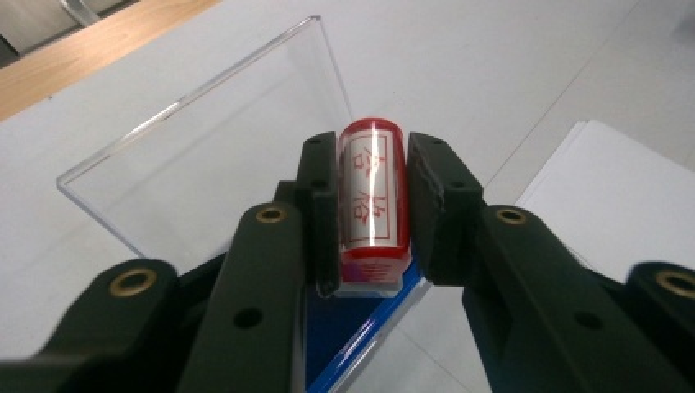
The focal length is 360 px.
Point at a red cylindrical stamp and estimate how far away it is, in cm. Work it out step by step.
Pixel: (374, 226)
Edge pixels: (370, 118), (377, 282)
Apparent span = √((377 − 370)² + (282 − 118)²) = 164 px
Real span ≈ 5.0 cm
Depth = focal length × real span / apparent span = 360 × 5.0 / 164 = 11.0 cm
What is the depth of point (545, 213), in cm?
21.8
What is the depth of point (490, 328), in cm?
7.4
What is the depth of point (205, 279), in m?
0.076
